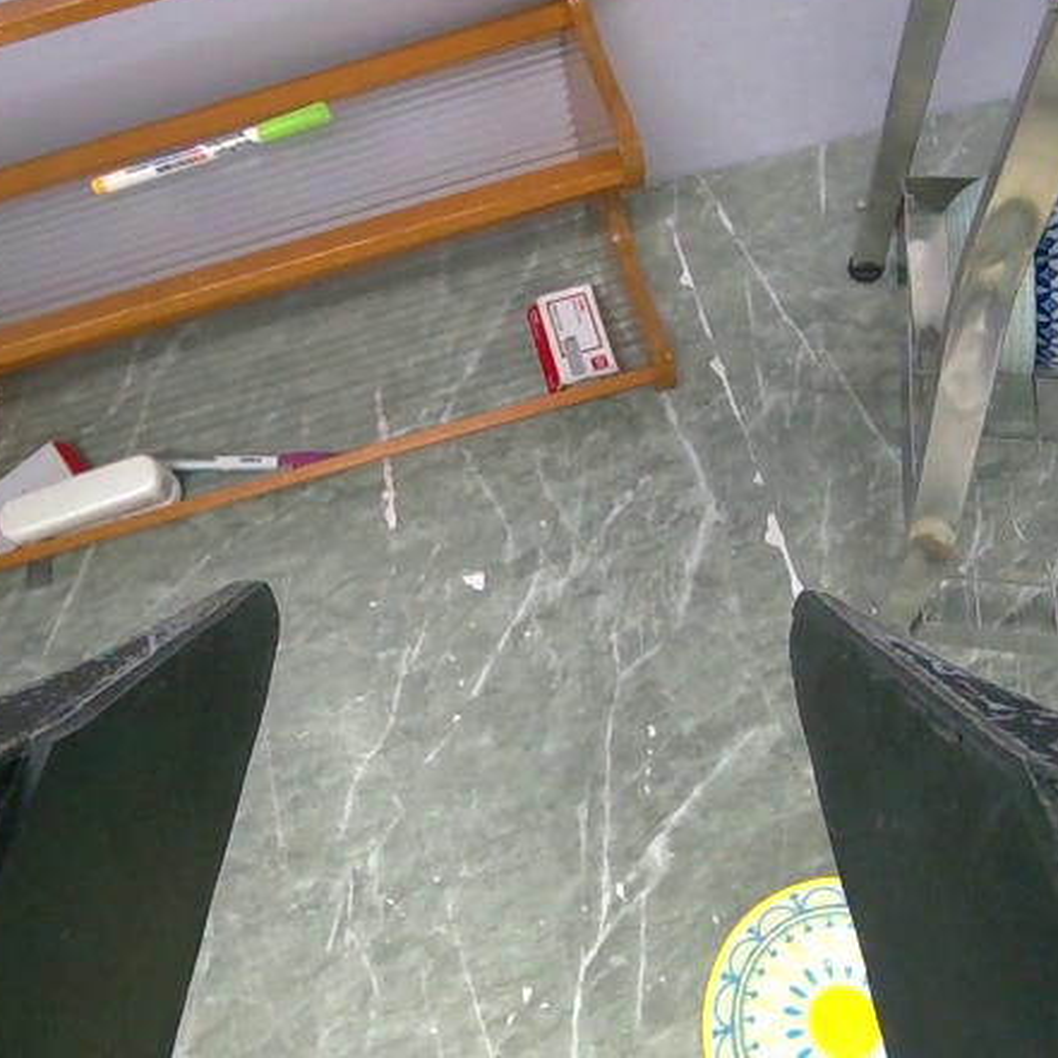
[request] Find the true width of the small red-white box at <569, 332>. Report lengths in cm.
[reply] The real-world width of the small red-white box at <569, 332> is close to 4.3 cm.
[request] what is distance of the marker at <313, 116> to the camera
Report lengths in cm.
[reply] The marker at <313, 116> appears at a camera distance of 53.1 cm.
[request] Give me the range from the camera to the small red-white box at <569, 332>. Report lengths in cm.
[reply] The range from the camera to the small red-white box at <569, 332> is 60.2 cm.
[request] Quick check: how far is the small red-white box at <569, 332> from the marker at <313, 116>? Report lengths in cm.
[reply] As the crow flies, the small red-white box at <569, 332> to the marker at <313, 116> is 19.8 cm.
